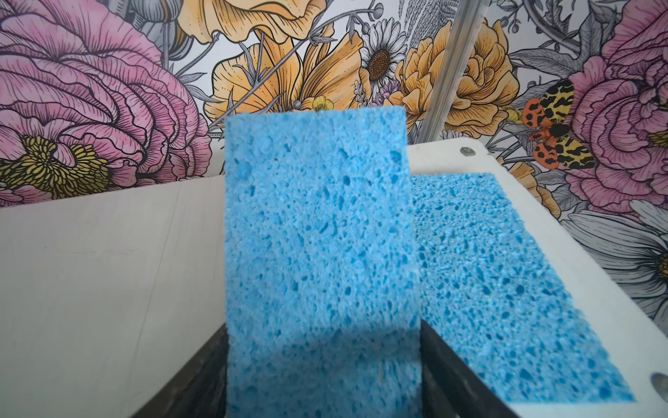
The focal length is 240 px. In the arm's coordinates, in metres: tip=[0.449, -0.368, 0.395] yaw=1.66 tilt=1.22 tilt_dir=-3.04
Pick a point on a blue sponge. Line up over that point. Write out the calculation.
Blue sponge: at (323, 272)
Going straight down, the gripper lands at: (323, 337)
Gap right in the picture ≈ 0.001 m
Gap up in the picture ≈ 0.012 m
Picture right, in the arm's axes = (cos(yaw), sin(yaw)) = (cos(1.66), sin(1.66)) = (-0.089, 0.996)
Picture up, in the arm's axes = (-sin(yaw), cos(yaw)) = (-0.996, -0.089)
Move = gap right × picture right + gap up × picture up = 0.001 × (-0.089, 0.996) + 0.012 × (-0.996, -0.089) = (-0.012, 0.000) m
Target = tip + move = (0.449, -0.368) + (-0.012, 0.000) = (0.437, -0.368) m
Distance to move = √((-0.012)² + 0.000²) = 0.012 m
Lined up already (within 0.02 m)? 0.012 < 0.02, so yes
